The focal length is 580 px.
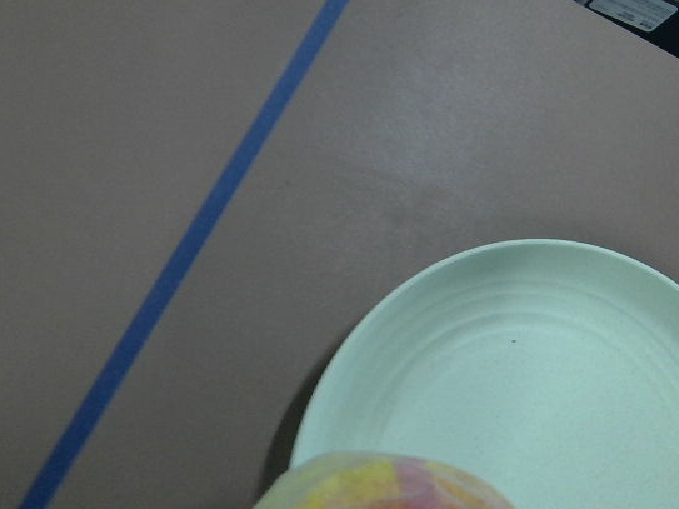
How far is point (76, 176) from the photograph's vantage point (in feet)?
0.82

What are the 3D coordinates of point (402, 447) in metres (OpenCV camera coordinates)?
(0.027, 0.083, 0.248)

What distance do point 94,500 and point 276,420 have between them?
77mm

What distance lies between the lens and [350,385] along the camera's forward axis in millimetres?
239

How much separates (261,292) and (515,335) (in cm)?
11.7

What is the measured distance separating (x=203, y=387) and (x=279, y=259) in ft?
0.21

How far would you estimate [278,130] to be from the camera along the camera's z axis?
26.7 cm

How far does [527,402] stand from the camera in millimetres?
261

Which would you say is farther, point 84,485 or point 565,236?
point 565,236

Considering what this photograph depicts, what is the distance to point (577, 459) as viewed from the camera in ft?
0.85

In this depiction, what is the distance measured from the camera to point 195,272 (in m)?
0.25

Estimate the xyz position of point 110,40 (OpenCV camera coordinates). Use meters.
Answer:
(-0.105, -0.098, 0.264)

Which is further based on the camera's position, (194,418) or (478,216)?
(478,216)

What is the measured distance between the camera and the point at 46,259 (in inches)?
9.49

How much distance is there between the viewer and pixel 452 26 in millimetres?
293

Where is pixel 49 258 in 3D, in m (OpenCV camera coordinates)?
(-0.122, 0.002, 0.241)

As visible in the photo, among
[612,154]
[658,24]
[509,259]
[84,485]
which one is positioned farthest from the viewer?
[658,24]

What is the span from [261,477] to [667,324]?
19.5 cm

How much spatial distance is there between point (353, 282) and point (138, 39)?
15.0cm

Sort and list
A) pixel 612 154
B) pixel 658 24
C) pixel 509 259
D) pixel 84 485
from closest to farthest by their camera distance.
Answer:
pixel 84 485 < pixel 509 259 < pixel 612 154 < pixel 658 24

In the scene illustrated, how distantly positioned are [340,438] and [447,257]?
0.310 feet

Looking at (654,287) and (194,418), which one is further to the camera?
(654,287)

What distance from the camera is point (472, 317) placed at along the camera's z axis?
0.26 m
